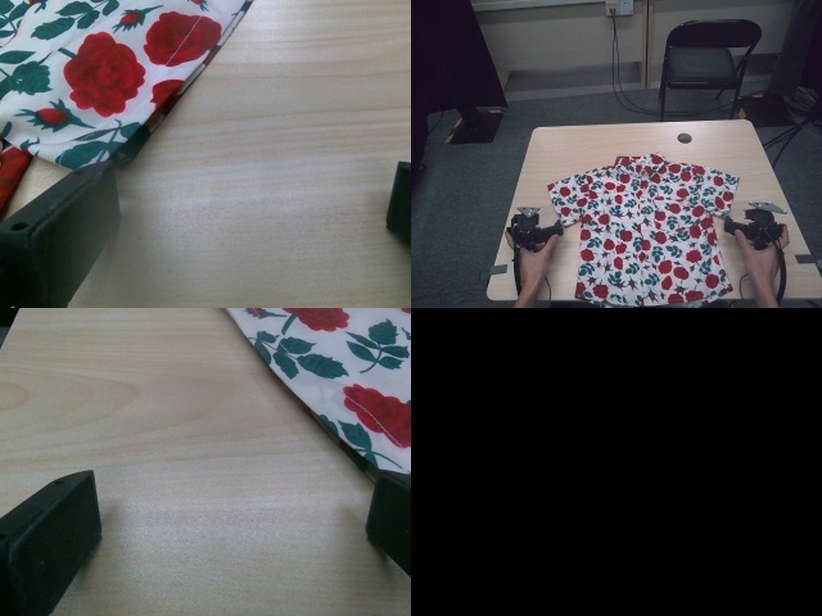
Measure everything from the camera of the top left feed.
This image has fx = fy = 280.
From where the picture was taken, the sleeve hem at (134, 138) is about 11.1cm away.
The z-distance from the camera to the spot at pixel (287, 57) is 12.9cm.
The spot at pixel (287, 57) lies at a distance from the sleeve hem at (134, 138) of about 7.9cm.
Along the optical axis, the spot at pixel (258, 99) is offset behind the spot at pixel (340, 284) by 3.5cm.
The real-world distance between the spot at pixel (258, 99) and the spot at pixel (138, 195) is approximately 6.3cm.
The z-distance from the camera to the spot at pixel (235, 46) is 13.4cm.
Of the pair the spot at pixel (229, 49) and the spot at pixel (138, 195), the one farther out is the spot at pixel (229, 49).
